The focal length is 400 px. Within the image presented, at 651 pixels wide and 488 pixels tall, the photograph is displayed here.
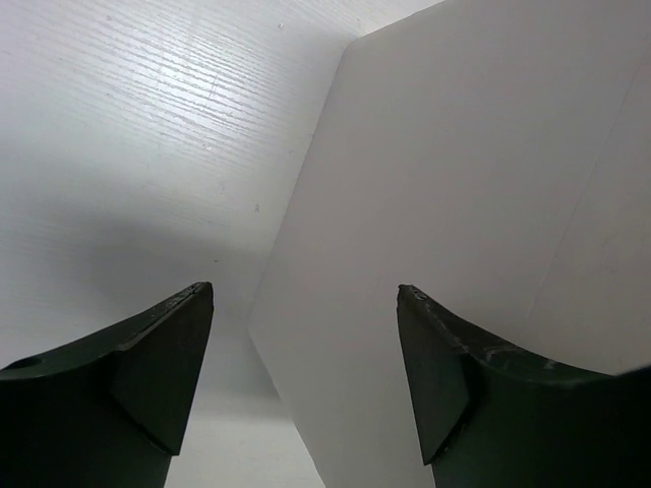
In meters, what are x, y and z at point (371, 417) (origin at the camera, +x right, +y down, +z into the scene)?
(0.024, 0.074, 0.175)

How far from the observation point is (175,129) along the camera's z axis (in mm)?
279

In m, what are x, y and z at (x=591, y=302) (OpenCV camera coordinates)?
(0.074, 0.015, 0.106)

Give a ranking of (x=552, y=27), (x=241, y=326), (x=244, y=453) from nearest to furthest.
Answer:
1. (x=552, y=27)
2. (x=241, y=326)
3. (x=244, y=453)

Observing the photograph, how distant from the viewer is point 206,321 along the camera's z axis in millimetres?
142

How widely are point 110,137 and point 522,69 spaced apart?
246 millimetres

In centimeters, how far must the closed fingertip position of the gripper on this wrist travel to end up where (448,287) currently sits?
5.5

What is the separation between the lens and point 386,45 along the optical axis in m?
0.242

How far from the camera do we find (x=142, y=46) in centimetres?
25.8

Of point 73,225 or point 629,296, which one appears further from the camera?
point 73,225

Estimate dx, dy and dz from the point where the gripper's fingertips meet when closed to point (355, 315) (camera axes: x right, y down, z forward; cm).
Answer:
(2.4, 1.8, 5.3)

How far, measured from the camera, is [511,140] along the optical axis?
0.142 m

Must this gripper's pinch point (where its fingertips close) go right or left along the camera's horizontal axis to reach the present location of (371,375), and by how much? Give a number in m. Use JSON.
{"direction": "right", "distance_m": 0.030}

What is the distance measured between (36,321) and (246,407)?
18.2 centimetres

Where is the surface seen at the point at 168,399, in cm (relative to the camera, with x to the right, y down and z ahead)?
(-4.1, 4.1, 10.8)

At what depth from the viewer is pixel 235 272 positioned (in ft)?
1.060

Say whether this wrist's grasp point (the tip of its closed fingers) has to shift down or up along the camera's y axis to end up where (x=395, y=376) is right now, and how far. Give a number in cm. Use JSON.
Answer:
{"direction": "down", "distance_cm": 3.8}

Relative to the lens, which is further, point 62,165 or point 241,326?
point 241,326

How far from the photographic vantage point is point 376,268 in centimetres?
19.6

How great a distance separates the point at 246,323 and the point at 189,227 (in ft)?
0.314

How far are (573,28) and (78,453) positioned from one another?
0.179 m

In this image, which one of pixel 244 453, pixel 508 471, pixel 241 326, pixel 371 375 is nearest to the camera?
pixel 508 471

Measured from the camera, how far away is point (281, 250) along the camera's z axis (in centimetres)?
31.2

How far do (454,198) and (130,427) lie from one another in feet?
0.442

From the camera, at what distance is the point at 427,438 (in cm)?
10.7

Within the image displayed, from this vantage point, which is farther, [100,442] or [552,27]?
[552,27]

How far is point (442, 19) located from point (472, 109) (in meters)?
0.064
